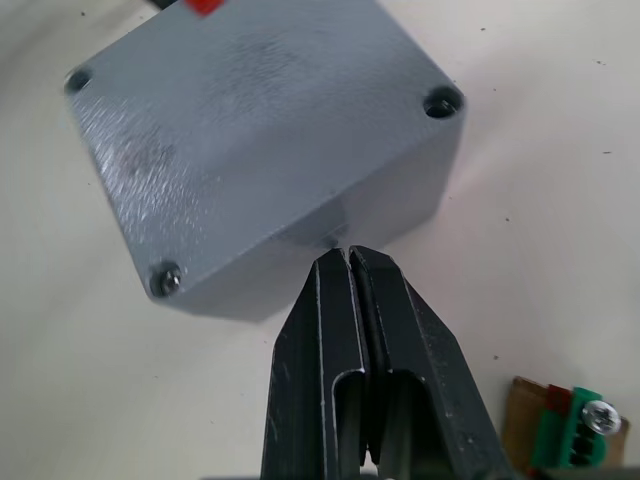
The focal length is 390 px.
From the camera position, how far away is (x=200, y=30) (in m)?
0.102

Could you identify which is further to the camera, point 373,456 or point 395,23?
point 395,23

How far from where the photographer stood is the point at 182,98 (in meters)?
0.097

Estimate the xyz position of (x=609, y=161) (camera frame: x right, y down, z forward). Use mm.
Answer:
(93, -25, 124)

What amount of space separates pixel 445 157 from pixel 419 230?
0.138 ft

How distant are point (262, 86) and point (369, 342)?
0.063 metres

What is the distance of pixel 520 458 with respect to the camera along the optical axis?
107 millimetres

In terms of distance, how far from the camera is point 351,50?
3.57 inches

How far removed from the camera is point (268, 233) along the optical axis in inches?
3.19

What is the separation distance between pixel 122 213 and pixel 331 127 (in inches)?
2.05

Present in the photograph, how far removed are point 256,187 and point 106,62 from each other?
6.2cm

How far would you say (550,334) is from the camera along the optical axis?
0.114 m

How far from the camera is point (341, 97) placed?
0.287 feet

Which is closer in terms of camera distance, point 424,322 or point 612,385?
point 424,322

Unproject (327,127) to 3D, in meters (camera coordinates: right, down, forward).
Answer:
(0.002, -0.024, 0.086)

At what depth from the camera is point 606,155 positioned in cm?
12.4

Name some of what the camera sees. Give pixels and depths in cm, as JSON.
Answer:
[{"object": "small green circuit board", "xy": [565, 428], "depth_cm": 10.2}]
